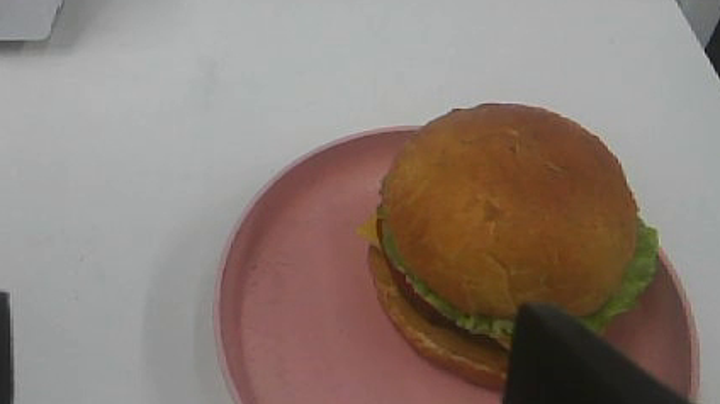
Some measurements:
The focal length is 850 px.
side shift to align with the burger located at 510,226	Right: 4in.
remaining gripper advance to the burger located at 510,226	7in.
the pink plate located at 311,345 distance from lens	15in.
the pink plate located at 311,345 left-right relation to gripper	Right.
